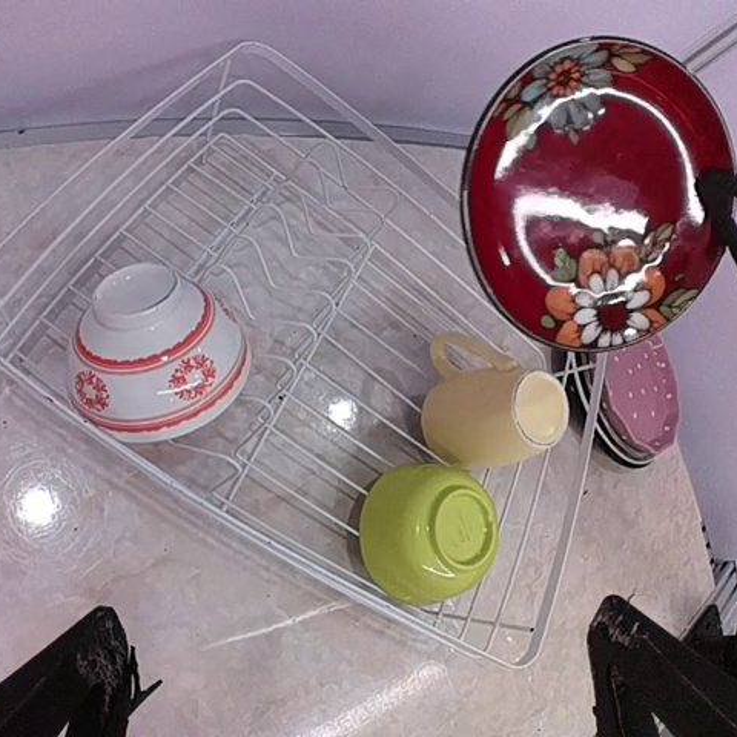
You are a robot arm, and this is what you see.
If this photo were printed mirror-reversed across a two-page spread, which page would the plate at 591,241 be on, right or left?
left
Suppose the pale yellow cup gets nudged to the left in the picture; would it end up more centred?
yes
